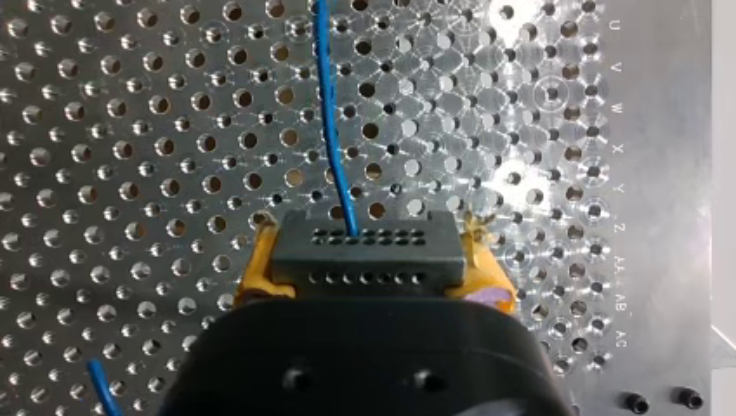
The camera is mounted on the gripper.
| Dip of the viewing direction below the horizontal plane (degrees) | 83 |
